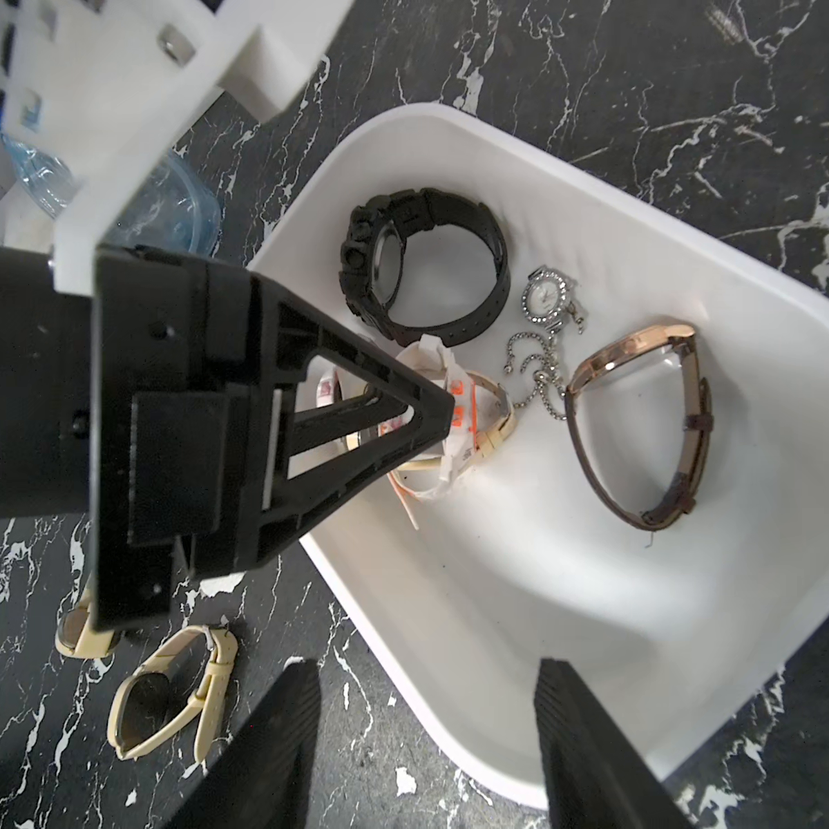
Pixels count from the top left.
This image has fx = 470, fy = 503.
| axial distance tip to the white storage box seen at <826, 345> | 6.6 centimetres |
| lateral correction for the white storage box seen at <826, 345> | 11.2 centimetres right |
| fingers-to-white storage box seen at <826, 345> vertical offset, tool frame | 4.6 centimetres up |
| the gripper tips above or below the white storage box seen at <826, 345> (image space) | below |
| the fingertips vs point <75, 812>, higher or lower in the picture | higher |
